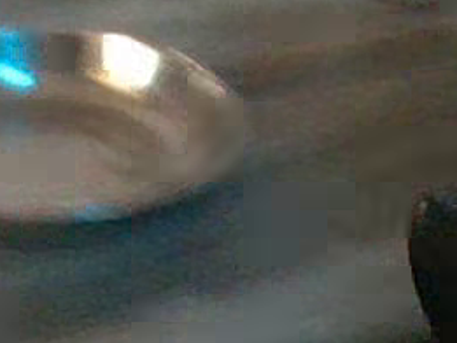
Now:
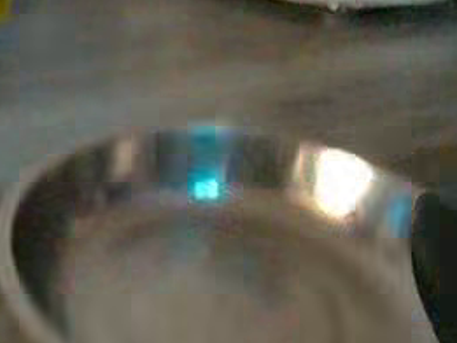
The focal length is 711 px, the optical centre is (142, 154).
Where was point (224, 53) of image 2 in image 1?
out of view
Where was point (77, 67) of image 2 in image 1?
out of view
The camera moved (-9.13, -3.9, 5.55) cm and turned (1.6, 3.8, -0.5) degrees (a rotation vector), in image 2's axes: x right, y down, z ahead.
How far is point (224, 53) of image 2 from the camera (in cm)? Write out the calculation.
In image 1: out of view, so can't triangulate
Depth by eye ~ 42.2 cm
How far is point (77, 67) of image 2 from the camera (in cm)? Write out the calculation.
In image 1: out of view, so can't triangulate
Depth by eye ~ 38.3 cm
